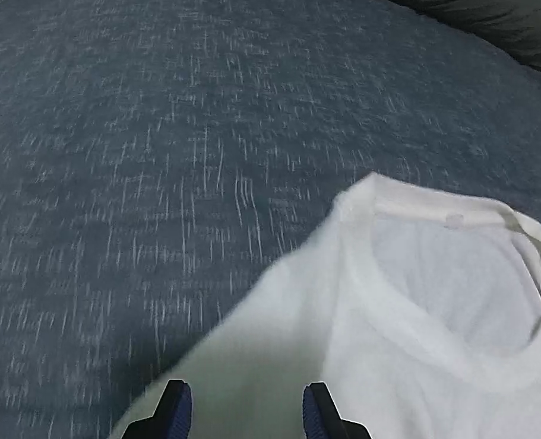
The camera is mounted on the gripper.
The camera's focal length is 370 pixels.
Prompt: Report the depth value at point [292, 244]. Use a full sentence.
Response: In this image, the depth of point [292, 244] is roughly 18.8 centimetres.

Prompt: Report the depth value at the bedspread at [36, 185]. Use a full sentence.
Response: In this image, the depth of the bedspread at [36, 185] is roughly 17.4 centimetres.

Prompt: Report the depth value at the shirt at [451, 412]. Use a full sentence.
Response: In this image, the depth of the shirt at [451, 412] is roughly 14.6 centimetres.

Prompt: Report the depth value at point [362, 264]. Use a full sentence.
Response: In this image, the depth of point [362, 264] is roughly 17.8 centimetres.

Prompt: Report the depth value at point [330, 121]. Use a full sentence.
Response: In this image, the depth of point [330, 121] is roughly 26.0 centimetres.

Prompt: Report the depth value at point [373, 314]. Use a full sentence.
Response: In this image, the depth of point [373, 314] is roughly 16.4 centimetres.

